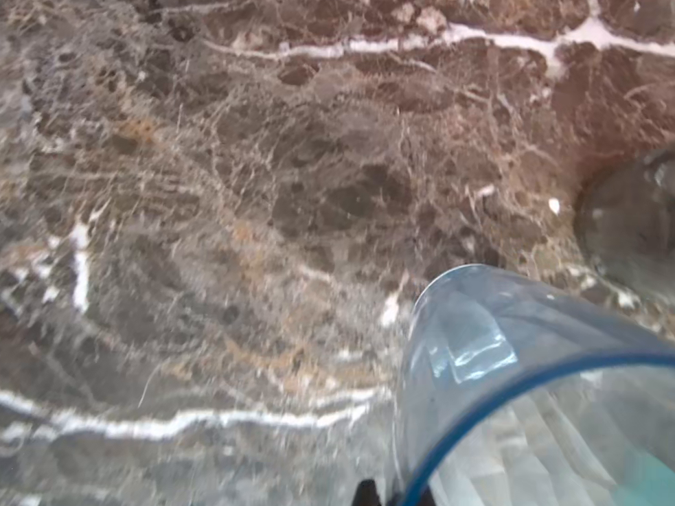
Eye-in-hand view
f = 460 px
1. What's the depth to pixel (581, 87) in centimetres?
22 cm.
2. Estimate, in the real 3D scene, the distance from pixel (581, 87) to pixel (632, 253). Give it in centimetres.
9 cm.
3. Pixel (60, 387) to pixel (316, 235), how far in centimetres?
14 cm.
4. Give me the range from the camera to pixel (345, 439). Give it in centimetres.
24 cm.
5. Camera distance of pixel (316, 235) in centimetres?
23 cm.
